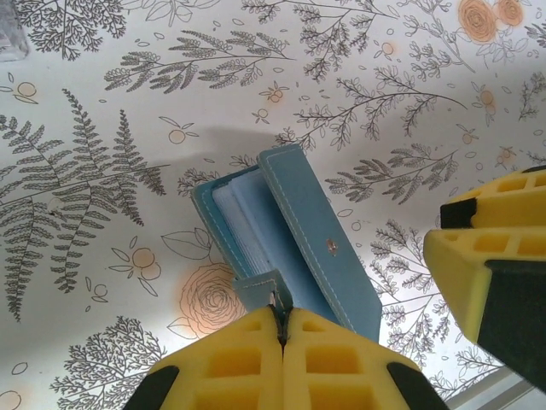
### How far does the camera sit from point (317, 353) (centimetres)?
Depth: 6.9 centimetres.

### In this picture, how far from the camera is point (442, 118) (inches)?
That's 9.5 inches.

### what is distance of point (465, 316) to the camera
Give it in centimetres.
The depth is 11.6 centimetres.

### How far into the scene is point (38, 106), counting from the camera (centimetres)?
Somewhere near 16.2 centimetres.

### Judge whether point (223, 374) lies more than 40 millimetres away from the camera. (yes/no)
Yes.

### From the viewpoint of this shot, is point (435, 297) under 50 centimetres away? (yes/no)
Yes.

